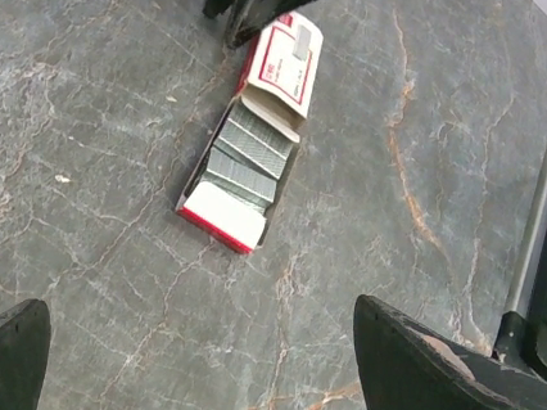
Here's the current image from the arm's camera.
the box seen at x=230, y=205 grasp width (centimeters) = 4.0
